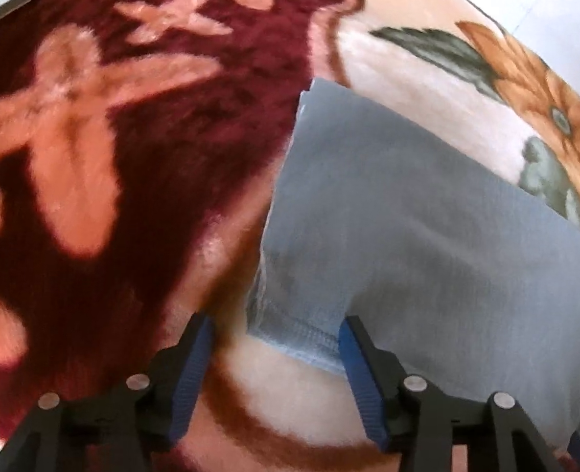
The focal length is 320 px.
The distance between the lens and point (109, 190) is 12 centimetres.
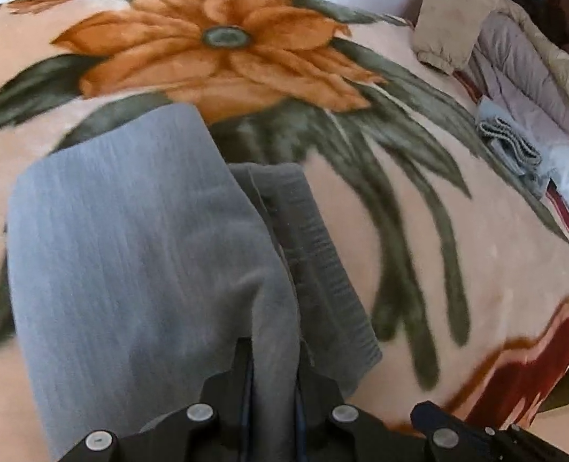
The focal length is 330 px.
The distance between the lens and point (360, 227) is 25 centimetres.
